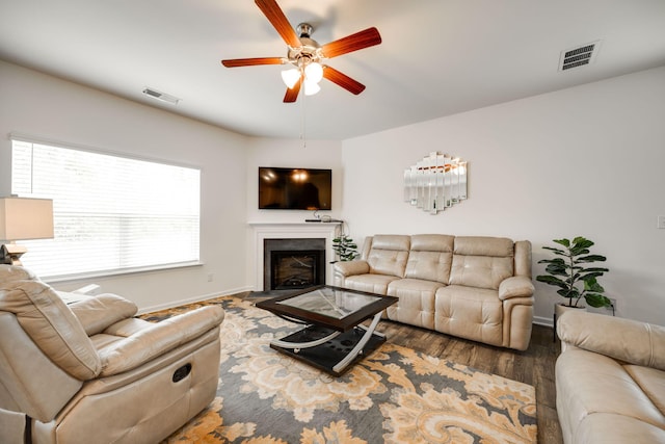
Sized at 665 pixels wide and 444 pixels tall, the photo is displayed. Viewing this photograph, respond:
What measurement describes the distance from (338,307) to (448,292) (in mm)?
1224

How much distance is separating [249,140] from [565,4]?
13.5 feet

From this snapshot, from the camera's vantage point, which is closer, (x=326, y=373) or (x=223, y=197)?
(x=326, y=373)

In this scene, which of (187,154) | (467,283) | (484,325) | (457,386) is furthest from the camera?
(187,154)

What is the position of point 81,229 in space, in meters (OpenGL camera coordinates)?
(-2.76, -0.08, -2.97)

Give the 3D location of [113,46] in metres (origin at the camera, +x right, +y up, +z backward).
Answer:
(-1.84, 1.48, -2.28)

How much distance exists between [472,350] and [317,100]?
316 centimetres

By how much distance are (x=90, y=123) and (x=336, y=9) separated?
295cm

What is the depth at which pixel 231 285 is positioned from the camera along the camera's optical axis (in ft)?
14.4

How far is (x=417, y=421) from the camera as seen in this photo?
5.19ft

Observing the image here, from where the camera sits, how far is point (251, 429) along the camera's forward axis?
1516 mm

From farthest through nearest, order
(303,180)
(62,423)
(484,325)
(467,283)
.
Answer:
(303,180)
(467,283)
(484,325)
(62,423)

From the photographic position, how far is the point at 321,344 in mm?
2434

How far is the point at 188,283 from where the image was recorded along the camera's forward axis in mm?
3852

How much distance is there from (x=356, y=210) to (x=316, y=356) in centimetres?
290

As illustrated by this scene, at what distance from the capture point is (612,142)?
9.27 ft

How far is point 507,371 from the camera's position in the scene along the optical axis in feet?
6.98

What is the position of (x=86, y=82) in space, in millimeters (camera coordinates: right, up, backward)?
(-2620, 1485, -2889)

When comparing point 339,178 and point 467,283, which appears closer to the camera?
point 467,283

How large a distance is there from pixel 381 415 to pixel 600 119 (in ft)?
11.9

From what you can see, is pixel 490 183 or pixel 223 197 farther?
pixel 223 197

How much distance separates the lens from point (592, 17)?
196 centimetres

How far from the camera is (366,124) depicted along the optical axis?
413cm
